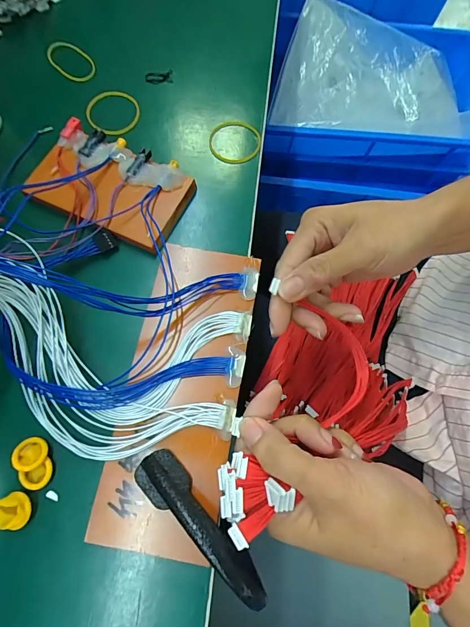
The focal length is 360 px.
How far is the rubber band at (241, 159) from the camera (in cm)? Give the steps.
Opposite edges: (208, 142), (261, 142)
Physical span across the line of sight: about 4.7 cm
Span in pixels = 261 - 208 = 53 px
Distance from the camera = focal length * physical span / span in pixels = 360 * 4.7 / 53 = 31.9 cm
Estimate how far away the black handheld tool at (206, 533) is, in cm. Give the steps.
Opposite edges: (146, 455), (265, 607)
Physical span across the line of sight: about 10.4 cm
Span in pixels = sqrt((265 - 146)^2 + (607 - 455)^2) = 193 px
Distance from the camera = focal length * physical span / span in pixels = 360 * 10.4 / 193 = 19.4 cm
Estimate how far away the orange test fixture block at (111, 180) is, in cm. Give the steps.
Opposite edges: (47, 153), (178, 220)
Physical span across the line of sight: about 11.7 cm
Span in pixels = sqrt((178 - 47)^2 + (220 - 153)^2) = 147 px
Distance from the camera = focal length * physical span / span in pixels = 360 * 11.7 / 147 = 28.7 cm
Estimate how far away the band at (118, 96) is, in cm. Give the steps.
Opposite edges: (85, 113), (140, 113)
Physical span across the line of sight: about 5.0 cm
Span in pixels = 140 - 85 = 55 px
Distance from the camera = focal length * physical span / span in pixels = 360 * 5.0 / 55 = 32.7 cm
